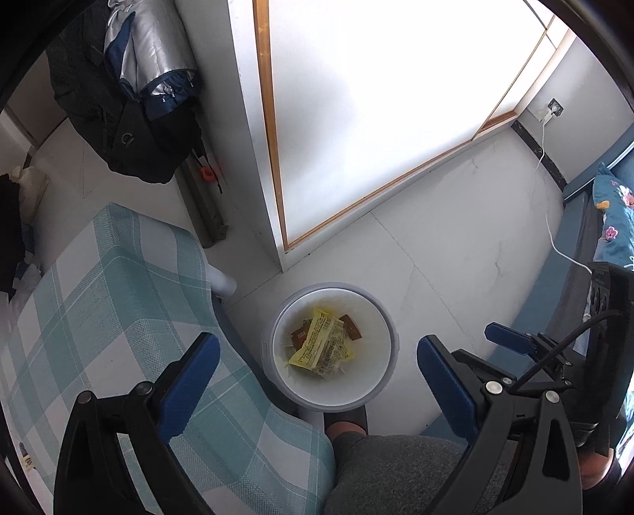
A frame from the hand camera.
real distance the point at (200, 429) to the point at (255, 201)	11.8 inches
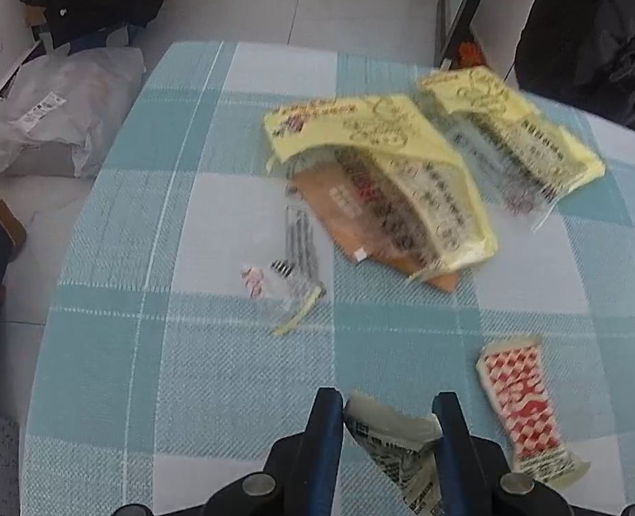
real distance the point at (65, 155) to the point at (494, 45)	40.7 inches
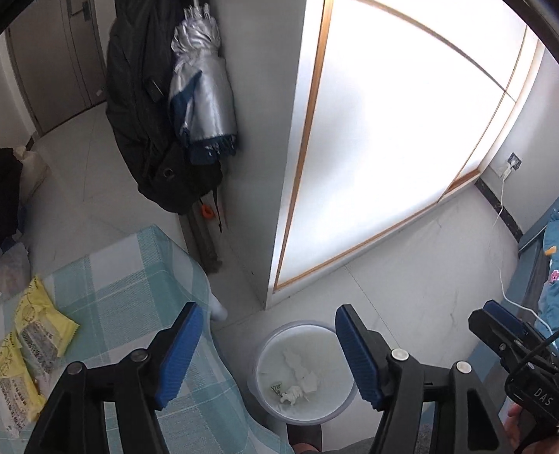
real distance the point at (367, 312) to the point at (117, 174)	46.8 inches
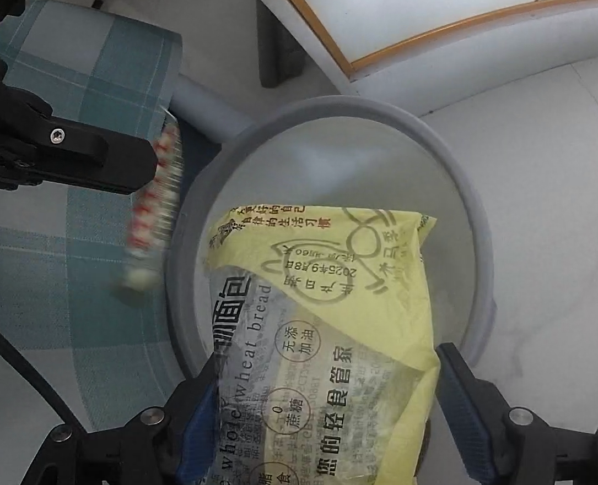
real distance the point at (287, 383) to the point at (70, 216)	7.6 inches
